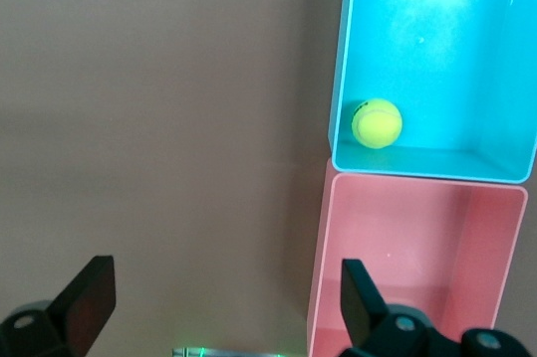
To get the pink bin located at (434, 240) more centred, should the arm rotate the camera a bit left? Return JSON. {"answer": "no"}
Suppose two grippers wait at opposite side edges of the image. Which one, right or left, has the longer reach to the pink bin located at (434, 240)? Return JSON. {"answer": "left"}
